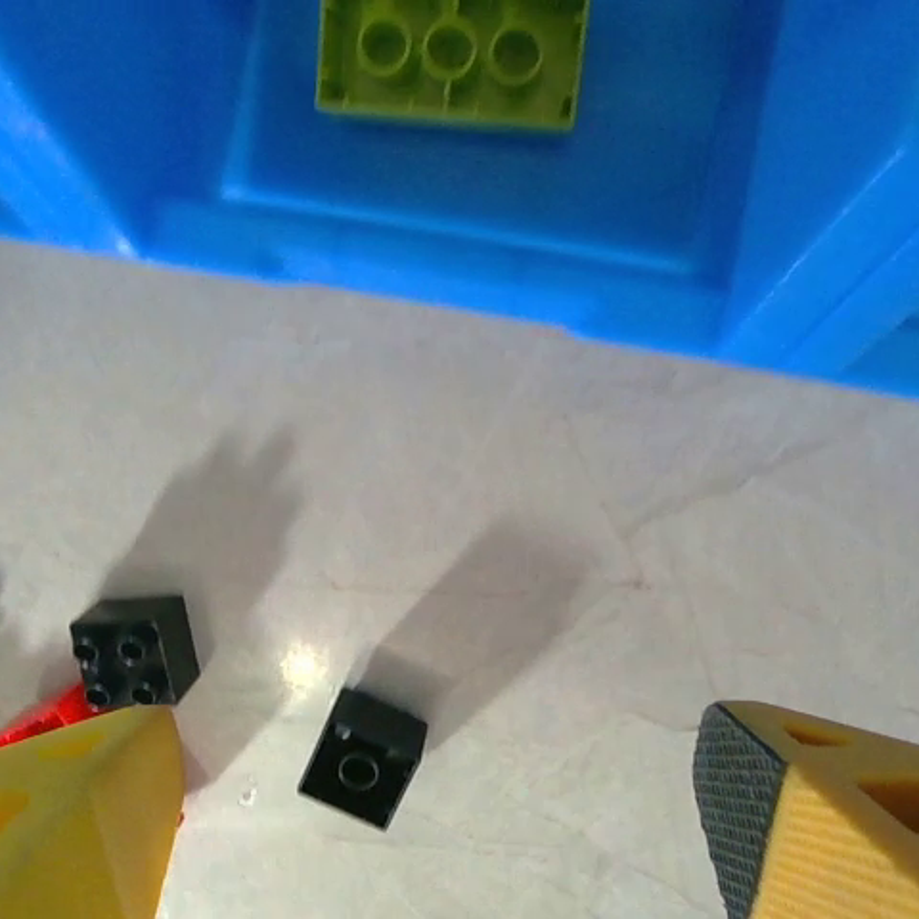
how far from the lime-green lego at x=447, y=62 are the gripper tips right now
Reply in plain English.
approx 159 mm
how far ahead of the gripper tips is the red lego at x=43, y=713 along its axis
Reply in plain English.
Roughly 121 mm.
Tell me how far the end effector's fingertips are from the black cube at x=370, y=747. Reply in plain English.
Roughly 153 mm.
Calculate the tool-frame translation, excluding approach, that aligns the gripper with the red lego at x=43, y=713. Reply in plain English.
The alignment correction needed for the red lego at x=43, y=713 in the end effector's frame is 132 mm left and 115 mm down.
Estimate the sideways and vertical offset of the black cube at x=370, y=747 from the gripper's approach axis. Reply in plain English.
The gripper should go 20 mm left and 111 mm down.
